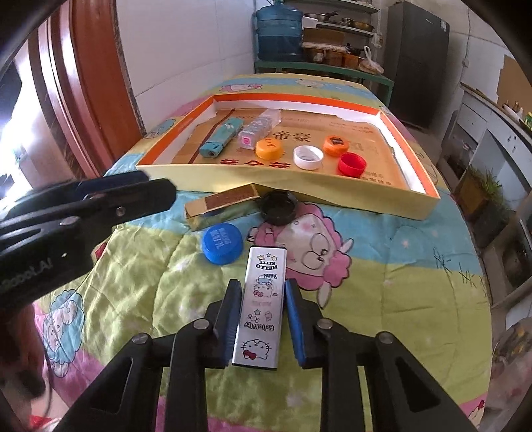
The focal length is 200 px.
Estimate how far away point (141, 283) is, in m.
0.133
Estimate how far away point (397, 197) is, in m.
0.146
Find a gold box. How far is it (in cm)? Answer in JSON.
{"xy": [223, 203], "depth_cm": 15.5}
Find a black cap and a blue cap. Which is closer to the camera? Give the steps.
Black cap: pixel (278, 208), depth ≈ 16.2 cm
Blue cap: pixel (222, 243), depth ≈ 13.8 cm
Comparison: 13.8 < 16.2
Closer: blue cap
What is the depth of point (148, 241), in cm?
15.5
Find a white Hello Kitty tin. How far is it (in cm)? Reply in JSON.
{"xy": [264, 299], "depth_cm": 11.1}
